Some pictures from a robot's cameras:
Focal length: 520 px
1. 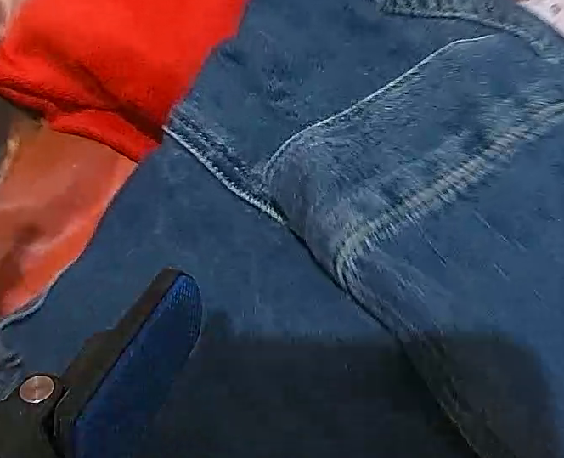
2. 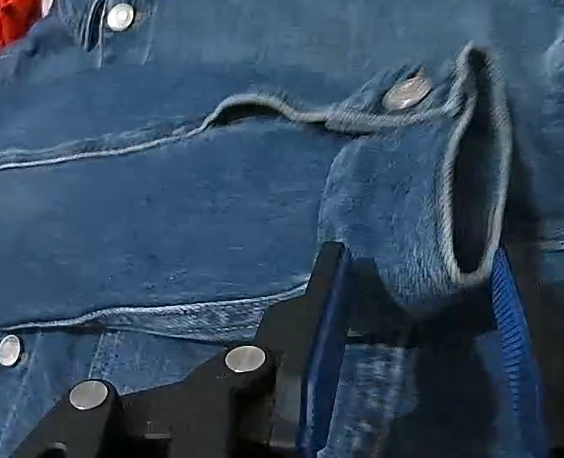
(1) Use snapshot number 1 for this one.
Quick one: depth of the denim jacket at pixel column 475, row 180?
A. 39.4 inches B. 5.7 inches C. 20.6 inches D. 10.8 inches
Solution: B
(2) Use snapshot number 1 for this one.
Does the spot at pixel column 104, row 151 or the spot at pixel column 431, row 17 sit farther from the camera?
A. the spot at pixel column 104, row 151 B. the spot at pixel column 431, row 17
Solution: A
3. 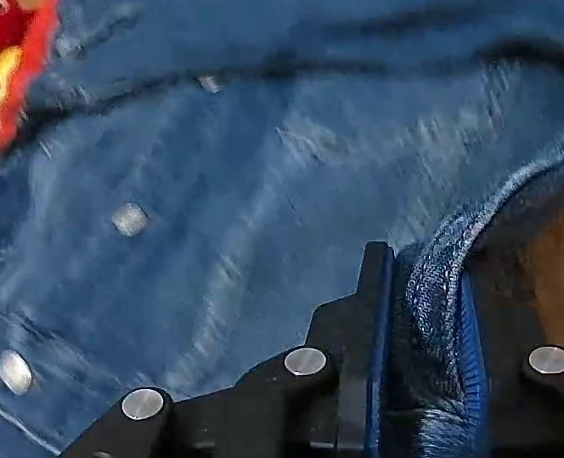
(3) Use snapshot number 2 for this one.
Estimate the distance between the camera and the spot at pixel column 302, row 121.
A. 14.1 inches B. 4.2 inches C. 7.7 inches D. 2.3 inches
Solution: C
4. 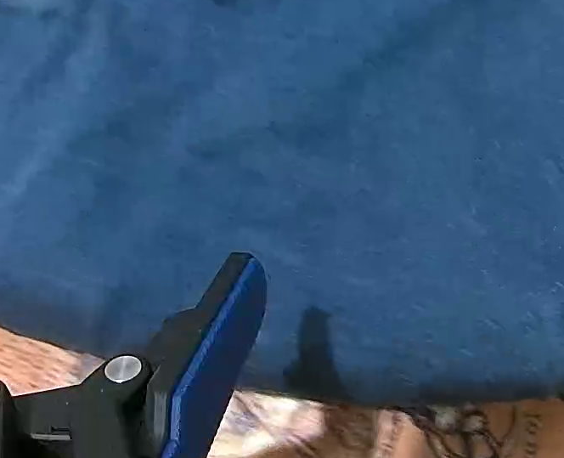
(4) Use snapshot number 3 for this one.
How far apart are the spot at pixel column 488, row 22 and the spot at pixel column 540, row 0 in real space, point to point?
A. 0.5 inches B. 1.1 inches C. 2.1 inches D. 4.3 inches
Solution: B
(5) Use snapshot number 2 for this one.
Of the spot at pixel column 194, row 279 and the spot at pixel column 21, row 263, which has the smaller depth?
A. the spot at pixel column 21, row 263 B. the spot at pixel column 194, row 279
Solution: B
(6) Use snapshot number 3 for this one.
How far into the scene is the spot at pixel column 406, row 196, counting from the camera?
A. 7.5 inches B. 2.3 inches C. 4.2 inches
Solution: A
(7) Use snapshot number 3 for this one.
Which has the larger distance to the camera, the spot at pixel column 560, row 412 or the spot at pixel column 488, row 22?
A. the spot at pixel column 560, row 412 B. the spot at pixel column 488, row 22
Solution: B
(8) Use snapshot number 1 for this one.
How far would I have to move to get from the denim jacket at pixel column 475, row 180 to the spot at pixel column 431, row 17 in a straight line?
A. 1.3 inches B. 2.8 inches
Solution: B
